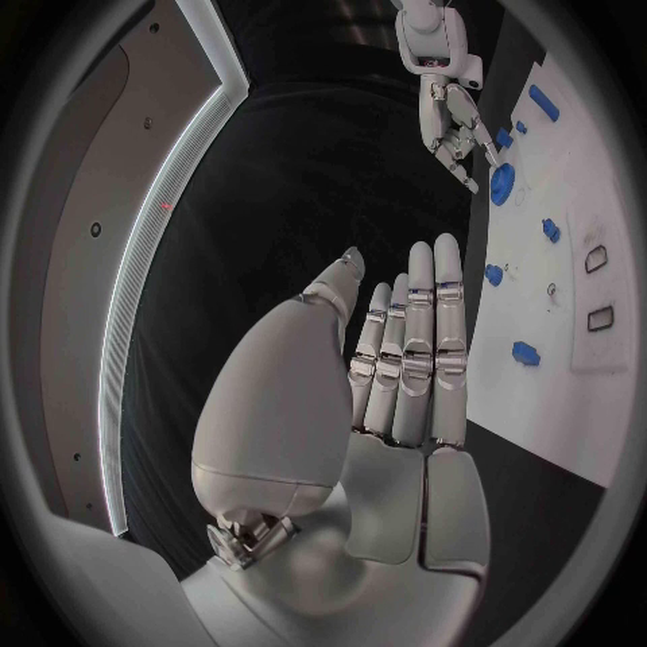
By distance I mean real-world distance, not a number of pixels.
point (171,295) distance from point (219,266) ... 34.4 centimeters
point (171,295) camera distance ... 72.8 centimeters
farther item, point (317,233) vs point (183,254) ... Point (183,254)
